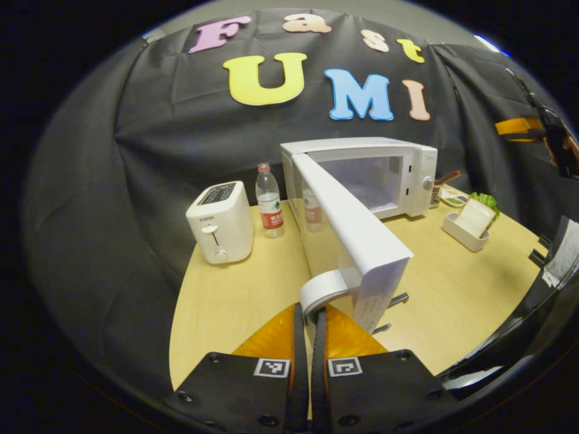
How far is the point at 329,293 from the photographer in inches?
4.72

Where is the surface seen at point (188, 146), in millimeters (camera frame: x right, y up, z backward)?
(-392, 304, -618)

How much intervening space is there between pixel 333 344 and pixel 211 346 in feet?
0.995

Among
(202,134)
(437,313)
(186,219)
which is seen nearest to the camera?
(437,313)

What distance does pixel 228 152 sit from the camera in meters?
0.673

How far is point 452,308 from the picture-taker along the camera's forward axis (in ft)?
0.785

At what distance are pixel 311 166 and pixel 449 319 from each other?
0.424 m

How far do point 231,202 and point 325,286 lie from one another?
1.179 ft

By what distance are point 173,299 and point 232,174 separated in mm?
705

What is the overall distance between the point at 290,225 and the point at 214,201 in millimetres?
275

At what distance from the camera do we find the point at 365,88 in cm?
68.0

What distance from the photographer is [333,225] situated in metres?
0.144

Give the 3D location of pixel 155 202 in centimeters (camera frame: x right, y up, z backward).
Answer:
(-57.4, 7.0, -67.8)

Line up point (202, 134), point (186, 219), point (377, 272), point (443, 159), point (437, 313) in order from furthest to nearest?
1. point (443, 159)
2. point (186, 219)
3. point (202, 134)
4. point (437, 313)
5. point (377, 272)

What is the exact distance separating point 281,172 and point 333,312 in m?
0.702

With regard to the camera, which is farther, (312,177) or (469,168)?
(469,168)

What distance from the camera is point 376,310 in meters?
0.120

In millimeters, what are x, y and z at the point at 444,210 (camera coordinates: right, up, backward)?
(617, 33, -592)

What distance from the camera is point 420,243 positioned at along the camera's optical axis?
1.462 ft

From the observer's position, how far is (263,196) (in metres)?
0.526

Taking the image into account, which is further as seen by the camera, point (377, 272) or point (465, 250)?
point (465, 250)

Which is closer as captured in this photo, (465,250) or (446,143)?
(465,250)

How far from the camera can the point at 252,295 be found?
0.377m
